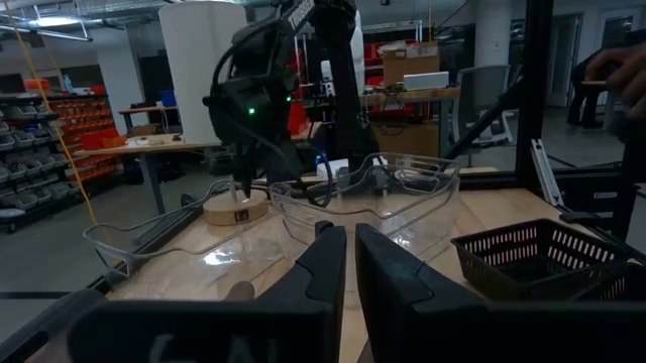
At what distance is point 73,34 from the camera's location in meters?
4.404

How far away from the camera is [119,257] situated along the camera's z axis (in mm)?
492

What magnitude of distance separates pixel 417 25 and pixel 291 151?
4.126m

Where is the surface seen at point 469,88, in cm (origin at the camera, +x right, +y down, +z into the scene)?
(134.0, -89.7, 302.3)

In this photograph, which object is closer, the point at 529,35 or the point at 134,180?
the point at 529,35

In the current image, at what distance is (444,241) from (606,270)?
19.2 centimetres

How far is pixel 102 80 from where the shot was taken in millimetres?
4545

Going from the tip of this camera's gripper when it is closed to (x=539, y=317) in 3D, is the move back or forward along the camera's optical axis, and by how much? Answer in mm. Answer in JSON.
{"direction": "back", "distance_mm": 75}

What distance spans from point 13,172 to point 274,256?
12.453 feet

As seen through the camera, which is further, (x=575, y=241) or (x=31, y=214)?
(x=31, y=214)

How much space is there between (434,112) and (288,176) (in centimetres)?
233.6

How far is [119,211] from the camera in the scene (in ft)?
10.084

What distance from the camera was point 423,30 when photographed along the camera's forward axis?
12.997 ft

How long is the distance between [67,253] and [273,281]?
2677 millimetres

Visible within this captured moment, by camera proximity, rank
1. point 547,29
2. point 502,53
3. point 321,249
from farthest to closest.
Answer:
point 502,53
point 547,29
point 321,249

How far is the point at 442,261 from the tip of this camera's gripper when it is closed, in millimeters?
393

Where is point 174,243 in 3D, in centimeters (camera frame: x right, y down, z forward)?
(-27.0, 10.5, 57.8)

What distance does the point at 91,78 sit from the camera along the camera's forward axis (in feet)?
14.763

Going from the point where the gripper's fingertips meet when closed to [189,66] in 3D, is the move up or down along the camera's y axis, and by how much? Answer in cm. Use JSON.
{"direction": "up", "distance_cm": 22.7}

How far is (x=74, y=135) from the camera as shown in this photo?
12.051 ft

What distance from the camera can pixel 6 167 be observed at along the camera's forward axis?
2996 mm

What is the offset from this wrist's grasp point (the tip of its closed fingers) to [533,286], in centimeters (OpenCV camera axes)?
(19.3, 8.1, 20.8)

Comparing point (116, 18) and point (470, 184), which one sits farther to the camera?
point (116, 18)

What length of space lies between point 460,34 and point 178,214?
4.247 metres

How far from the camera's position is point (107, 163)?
381.5 cm

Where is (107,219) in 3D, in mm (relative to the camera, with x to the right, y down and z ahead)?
(-1953, 311, 2900)

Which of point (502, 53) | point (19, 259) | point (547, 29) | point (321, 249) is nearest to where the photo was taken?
point (321, 249)
